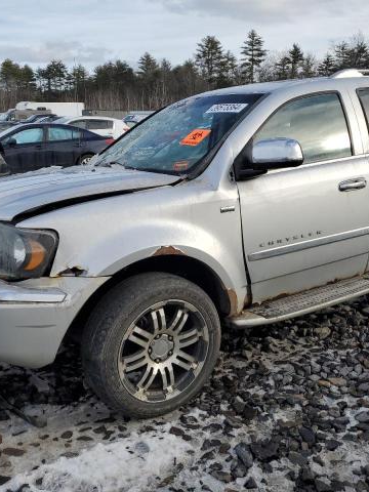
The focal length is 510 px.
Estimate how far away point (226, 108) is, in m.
3.438
